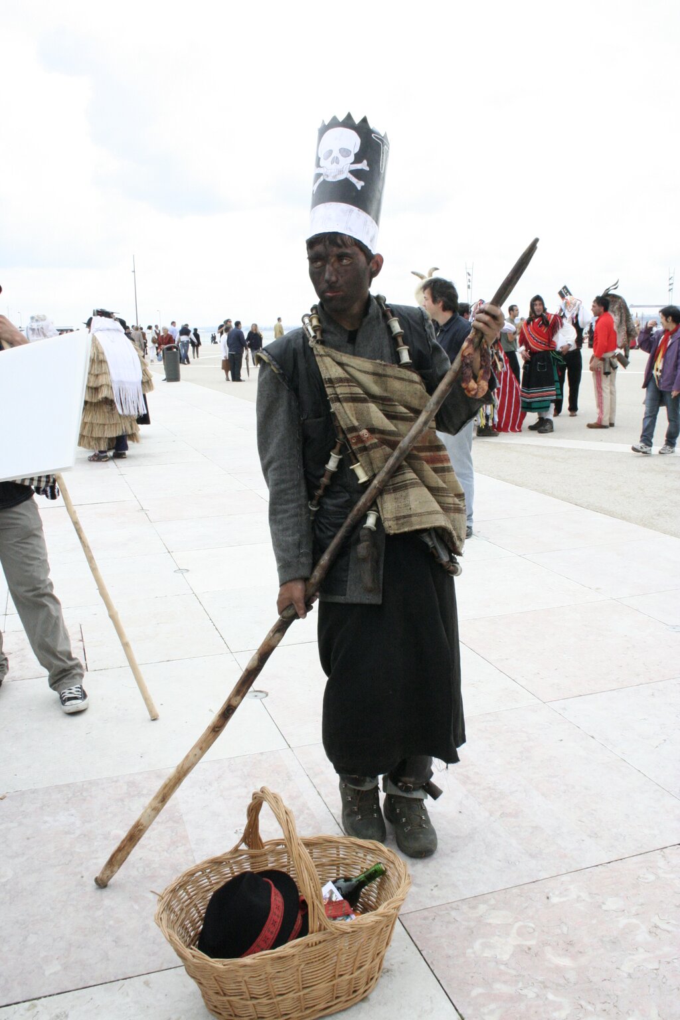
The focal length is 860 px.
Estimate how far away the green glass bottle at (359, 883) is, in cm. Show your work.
Edge pixels: (341, 896), (384, 867)
Actual size ≈ 13.9 cm
Size in the image = √((384 - 341)² + (896 - 867)²) = 52 px
Distance = focal length × actual size / size in the image = 860 × 13.9 / 52 = 229.9 cm
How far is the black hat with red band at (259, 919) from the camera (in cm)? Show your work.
Edge pixels: (203, 918), (307, 918)
Actual size ≈ 24.7 cm
Size in the image = 307 - 203 = 104 px
Distance = focal length × actual size / size in the image = 860 × 24.7 / 104 = 204.2 cm
